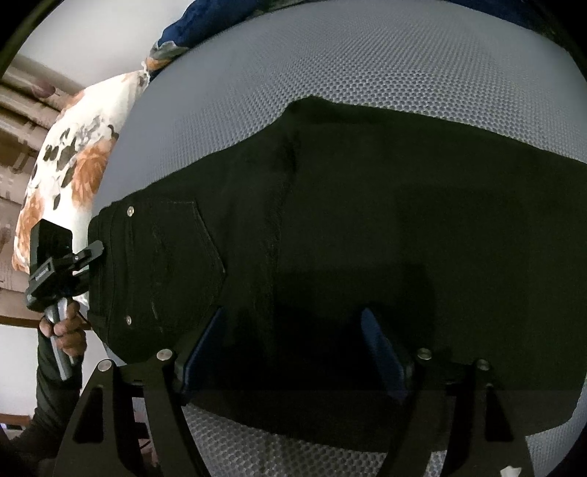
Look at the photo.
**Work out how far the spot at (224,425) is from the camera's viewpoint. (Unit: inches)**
around 5.4 inches

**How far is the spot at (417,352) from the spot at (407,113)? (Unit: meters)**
around 0.153 meters

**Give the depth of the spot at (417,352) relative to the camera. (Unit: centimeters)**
around 7.2 centimeters

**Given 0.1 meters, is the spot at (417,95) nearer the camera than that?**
no

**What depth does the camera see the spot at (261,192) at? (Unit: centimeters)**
around 15.5 centimeters

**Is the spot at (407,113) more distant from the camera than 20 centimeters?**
no

